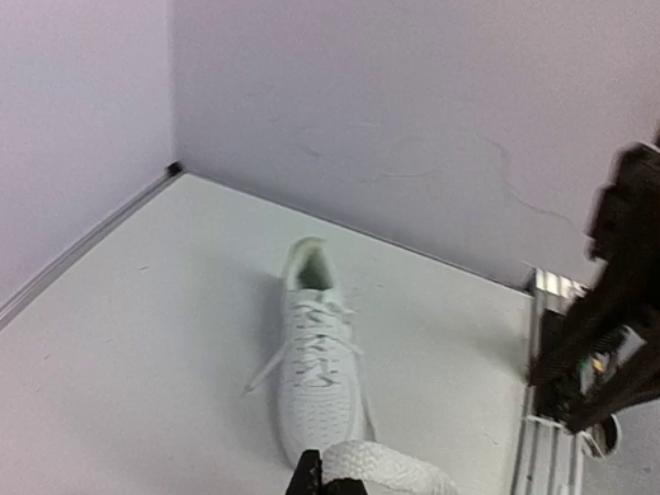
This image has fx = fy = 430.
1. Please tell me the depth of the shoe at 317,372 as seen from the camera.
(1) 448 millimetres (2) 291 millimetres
1
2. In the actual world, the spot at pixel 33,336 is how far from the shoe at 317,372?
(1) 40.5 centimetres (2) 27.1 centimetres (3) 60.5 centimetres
1
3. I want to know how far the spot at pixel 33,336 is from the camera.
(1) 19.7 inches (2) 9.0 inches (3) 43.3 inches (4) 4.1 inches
1
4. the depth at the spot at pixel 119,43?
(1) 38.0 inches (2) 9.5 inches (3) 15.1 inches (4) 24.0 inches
4
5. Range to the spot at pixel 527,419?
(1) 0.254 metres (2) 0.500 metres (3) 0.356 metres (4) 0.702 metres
2
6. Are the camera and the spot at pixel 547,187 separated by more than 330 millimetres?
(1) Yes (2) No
1
